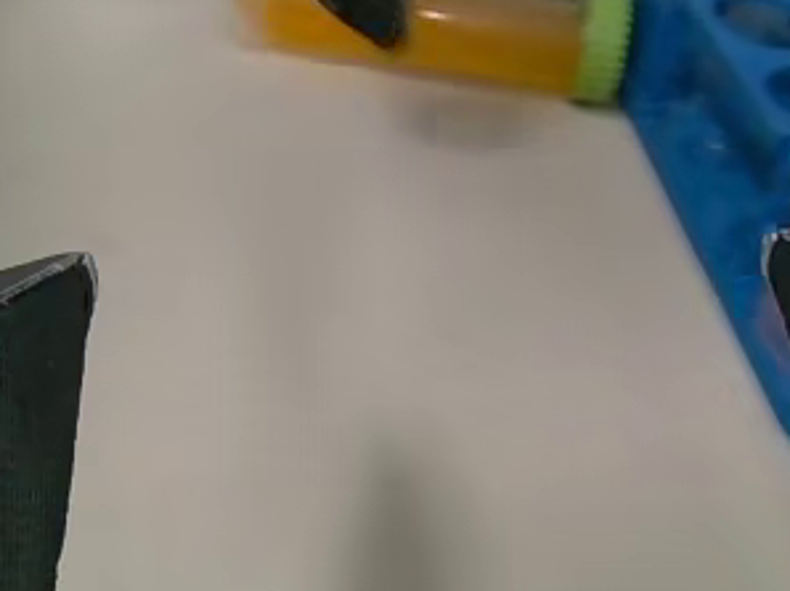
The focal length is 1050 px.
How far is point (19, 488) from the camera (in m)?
0.08
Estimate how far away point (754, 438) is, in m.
0.21
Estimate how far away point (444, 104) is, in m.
0.29
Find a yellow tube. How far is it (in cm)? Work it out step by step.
Location: (550, 38)
Edges: (242, 13), (623, 45)
Size in pixels = sqrt((623 - 242)^2 + (45 - 13)^2) = 382 px
Real size: about 10.5 cm
Distance from the camera = focal length * real size / size in pixels = 1050 * 10.5 / 382 = 28.9 cm
